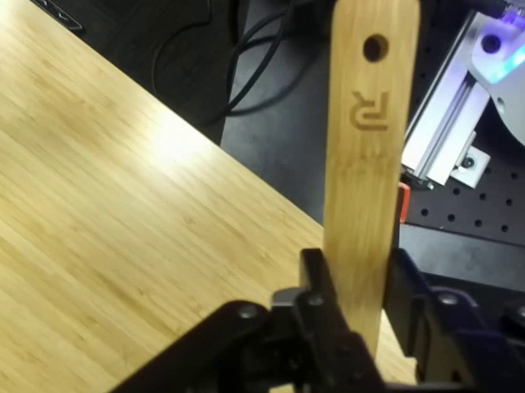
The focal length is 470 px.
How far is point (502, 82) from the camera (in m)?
0.372
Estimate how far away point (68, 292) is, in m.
0.353
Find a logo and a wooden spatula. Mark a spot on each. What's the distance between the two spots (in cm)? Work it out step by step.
Logo: pixel (368, 114), depth ~ 13.9 cm
Wooden spatula: pixel (376, 16), depth ~ 12.9 cm
Offset across the image ~ 2.5 cm
Depth offset = 13.9 - 12.9 = 1.0 cm
Total distance = sqrt(offset across the image**2 + depth offset**2) = sqrt(2.5**2 + 1.0**2) = 2.7 cm
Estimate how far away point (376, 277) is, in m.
0.159
